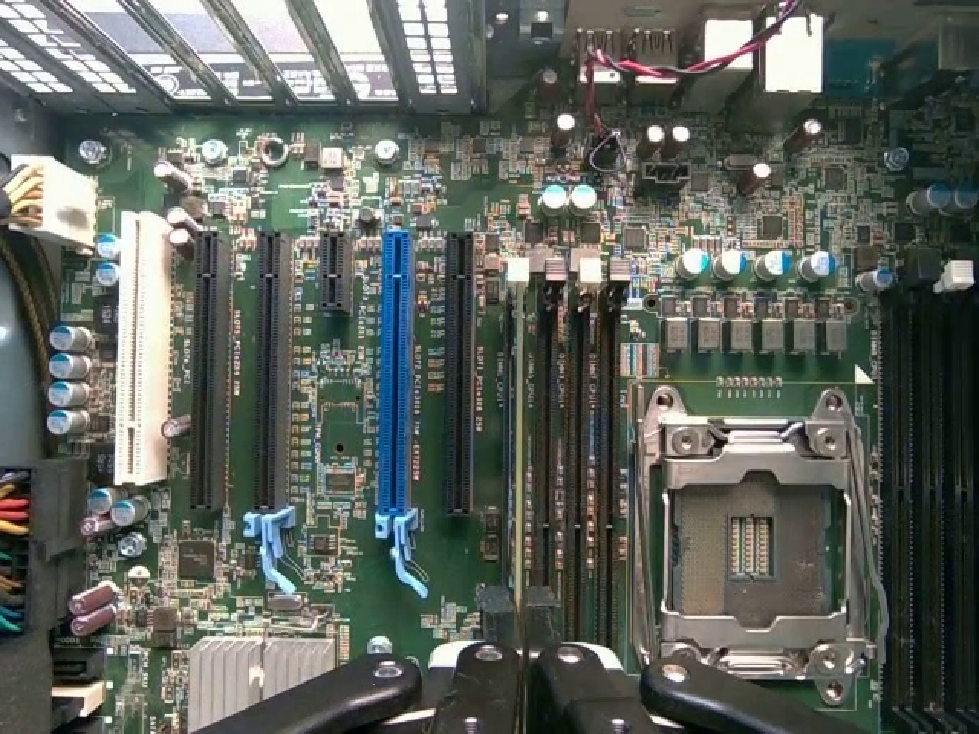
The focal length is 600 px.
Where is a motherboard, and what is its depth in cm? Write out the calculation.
Pixel: (436, 381)
Edge pixels: (57, 415), (881, 412)
Apparent size = √((881 - 57)² + (415 - 412)²) = 824 px
Actual size ≈ 27.0 cm
Distance from the camera = focal length × actual size / apparent size = 600 × 27.0 / 824 = 19.7 cm
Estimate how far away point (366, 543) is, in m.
0.20
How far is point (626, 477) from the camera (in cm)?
19.8
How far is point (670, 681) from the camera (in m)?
0.09
